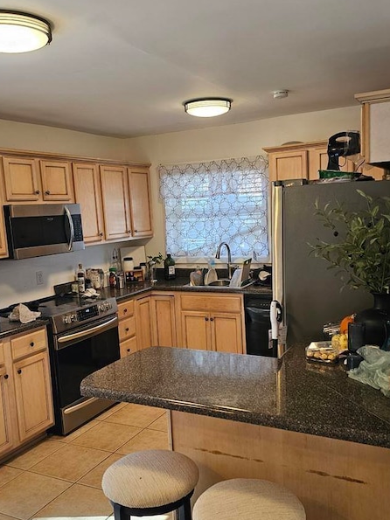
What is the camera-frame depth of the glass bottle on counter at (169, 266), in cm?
520.3
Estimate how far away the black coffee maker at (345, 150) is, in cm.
318.2
